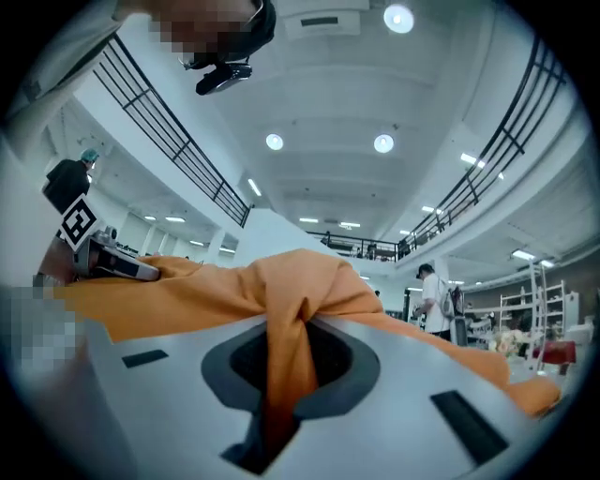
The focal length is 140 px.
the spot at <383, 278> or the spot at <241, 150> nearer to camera the spot at <241, 150>
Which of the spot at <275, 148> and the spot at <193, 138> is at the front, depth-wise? the spot at <193, 138>
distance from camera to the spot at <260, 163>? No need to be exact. 19 ft
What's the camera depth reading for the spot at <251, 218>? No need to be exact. 16 ft
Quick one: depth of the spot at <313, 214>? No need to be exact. 29 ft
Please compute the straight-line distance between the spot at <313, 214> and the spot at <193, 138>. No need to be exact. 24 ft
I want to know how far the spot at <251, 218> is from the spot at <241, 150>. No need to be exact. 9 ft
